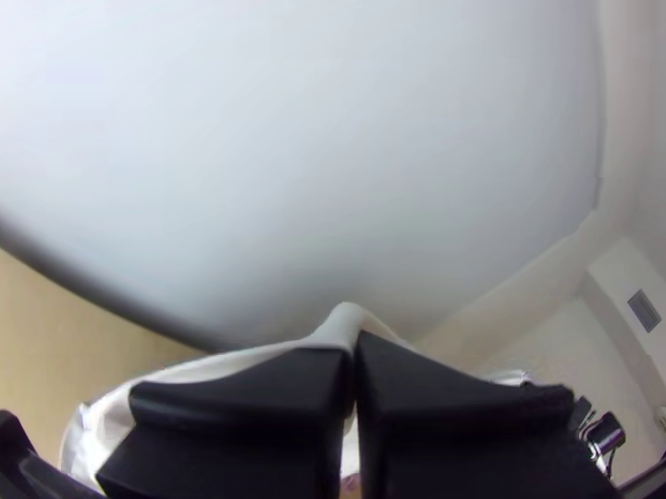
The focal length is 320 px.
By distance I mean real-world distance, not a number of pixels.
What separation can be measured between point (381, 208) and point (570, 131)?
1.892ft

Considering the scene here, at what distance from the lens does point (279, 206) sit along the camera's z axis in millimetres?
586

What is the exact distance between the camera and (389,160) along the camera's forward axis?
0.58 m

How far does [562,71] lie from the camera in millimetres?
499

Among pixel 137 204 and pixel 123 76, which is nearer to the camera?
pixel 123 76

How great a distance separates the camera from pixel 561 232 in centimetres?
97.5

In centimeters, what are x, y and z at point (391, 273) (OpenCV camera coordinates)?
(15.4, 6.2, 83.0)

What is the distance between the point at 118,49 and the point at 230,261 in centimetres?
46.7

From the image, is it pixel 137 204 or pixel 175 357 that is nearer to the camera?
pixel 137 204

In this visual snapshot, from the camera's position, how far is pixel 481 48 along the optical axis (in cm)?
44.5

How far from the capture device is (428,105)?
0.51 m

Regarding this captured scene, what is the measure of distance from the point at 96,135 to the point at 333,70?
39.0 centimetres

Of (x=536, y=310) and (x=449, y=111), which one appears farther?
(x=536, y=310)

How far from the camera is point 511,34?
0.43 m

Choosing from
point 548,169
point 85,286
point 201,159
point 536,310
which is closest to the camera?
point 201,159

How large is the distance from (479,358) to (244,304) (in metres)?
1.58

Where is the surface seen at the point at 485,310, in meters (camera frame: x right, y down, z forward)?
(0.635, 0.257, 1.213)

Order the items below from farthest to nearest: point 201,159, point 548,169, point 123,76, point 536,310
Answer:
point 536,310
point 548,169
point 201,159
point 123,76

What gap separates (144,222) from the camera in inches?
20.33

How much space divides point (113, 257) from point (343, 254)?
50.9 centimetres

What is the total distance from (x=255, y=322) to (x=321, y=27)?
27.53 inches

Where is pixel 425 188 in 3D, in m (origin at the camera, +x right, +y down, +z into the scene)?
(0.198, -0.132, 0.654)

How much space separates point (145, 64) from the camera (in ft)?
1.12
